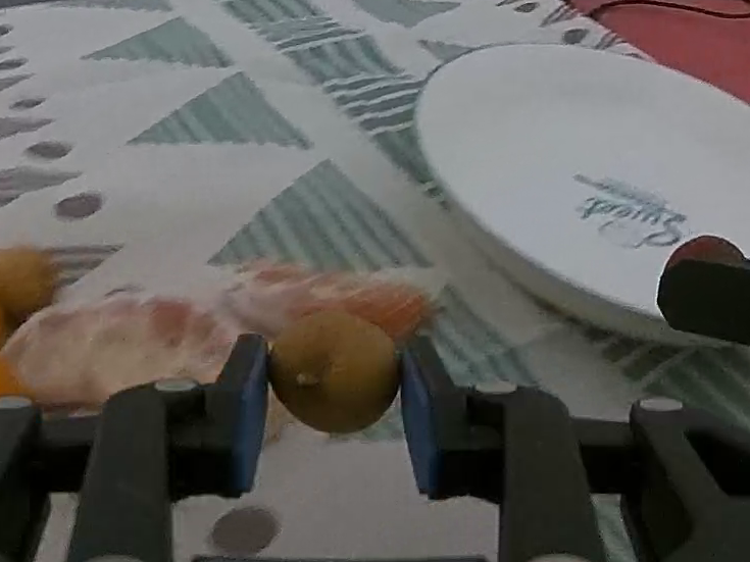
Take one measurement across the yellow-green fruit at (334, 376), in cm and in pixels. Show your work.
True span ~ 2.3 cm
Endpoints: (334, 311), (334, 433)
Span in the image = 433 - 311 = 122 px
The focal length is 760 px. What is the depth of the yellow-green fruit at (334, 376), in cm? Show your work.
Depth = focal length * true span / span in the image = 760 * 2.3 / 122 = 14.3 cm
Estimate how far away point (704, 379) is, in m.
0.246
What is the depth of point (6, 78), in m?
0.359
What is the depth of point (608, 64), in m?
0.376
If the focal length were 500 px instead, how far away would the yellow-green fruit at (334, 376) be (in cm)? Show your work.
Depth = focal length * true span / span in the image = 500 * 2.3 / 122 = 9.4 cm
